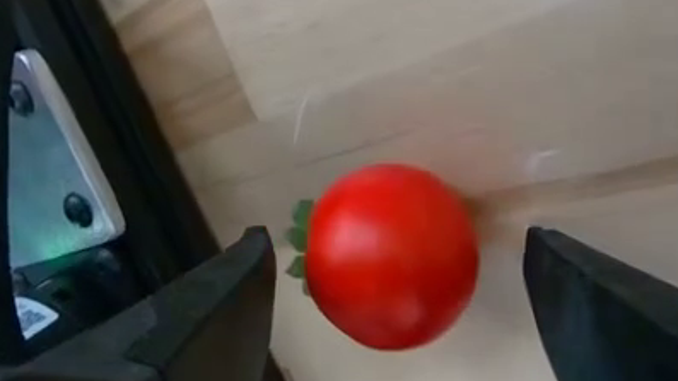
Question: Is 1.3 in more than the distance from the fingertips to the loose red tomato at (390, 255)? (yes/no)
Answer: yes

